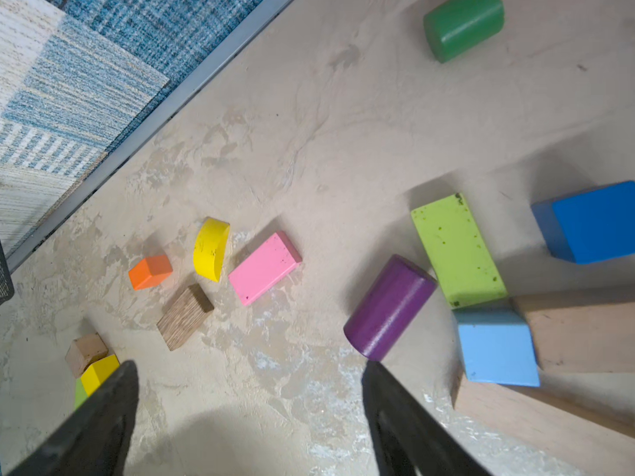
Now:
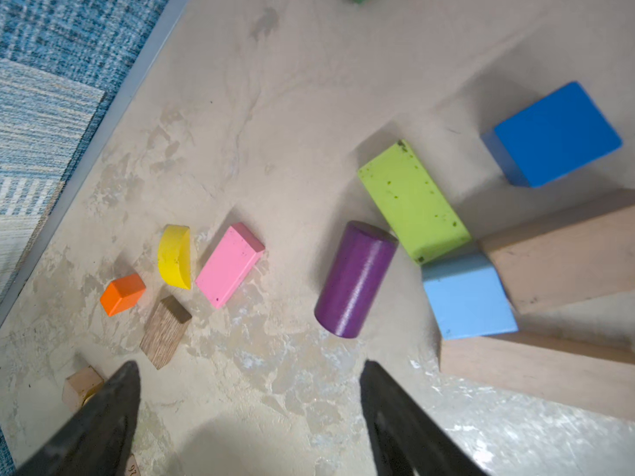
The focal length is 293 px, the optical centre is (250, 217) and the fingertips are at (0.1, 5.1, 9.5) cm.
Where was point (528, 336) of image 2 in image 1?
[543, 394]
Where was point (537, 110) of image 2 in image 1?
[594, 197]
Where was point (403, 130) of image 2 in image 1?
[459, 184]
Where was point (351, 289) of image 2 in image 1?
[387, 316]
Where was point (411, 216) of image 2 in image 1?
[455, 263]
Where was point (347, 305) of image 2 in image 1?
[380, 329]
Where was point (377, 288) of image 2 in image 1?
[410, 320]
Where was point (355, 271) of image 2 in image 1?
[394, 300]
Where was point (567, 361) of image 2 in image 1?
[576, 424]
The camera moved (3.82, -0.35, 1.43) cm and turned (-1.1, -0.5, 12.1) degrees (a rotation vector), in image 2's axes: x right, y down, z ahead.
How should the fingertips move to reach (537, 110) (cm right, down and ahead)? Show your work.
In image 1: (594, 197)
Lens distortion: small
Without the rotation = (594, 197) rotated by (1.1, 0.5, -12.1) degrees = (589, 118)
Parallax in x = 589 - 537 = 52 px
Pixels from centre = 589 - 250 = 339 px
Depth = (focal length * move right - pixels from centre * move ahead) / parallax = (293 * 3.82 - 339 * 1.43) / 52 = (1119.26 - 484.77) / 52 = 634.49 / 52 = 12.2 cm
Right of the camera ~ 12.0 cm
Down from the camera ~ -4.1 cm
Offset = (right, down, depth) - fingertips = (12.0, -4.1, 12.2) - (0.1, 5.1, 9.5) = (11.9, -9.2, 2.7) cm
Between the fingers? no
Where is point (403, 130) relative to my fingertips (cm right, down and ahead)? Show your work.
In image 1: (459, 184)
Lens distortion: small
Without the rotation = (459, 184) rotated by (1.1, 0.5, -12.1) degrees = (451, 134)
Parallax in x = 451 - 403 = 48 px
Pixels from centre = 451 - 250 = 201 px
Depth = (focal length * move right - pixels from centre * move ahead) / parallax = (293 * 3.82 - 201 * 1.43) / 48 = (1119.26 - 287.43) / 48 = 831.83 / 48 = 17.3 cm
Right of the camera ~ 9.0 cm
Down from the camera ~ -4.8 cm
Offset = (right, down, depth) - fingertips = (9.0, -4.8, 17.3) - (0.1, 5.1, 9.5) = (8.9, -9.9, 7.8) cm
Between the fingers? no
